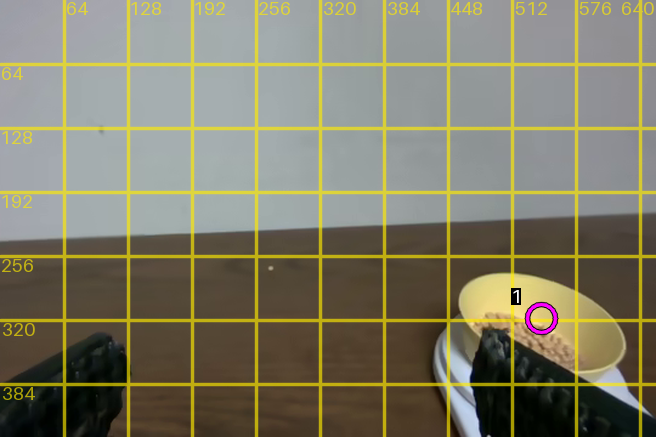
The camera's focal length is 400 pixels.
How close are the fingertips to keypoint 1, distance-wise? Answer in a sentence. It measures 34.7 centimeters.
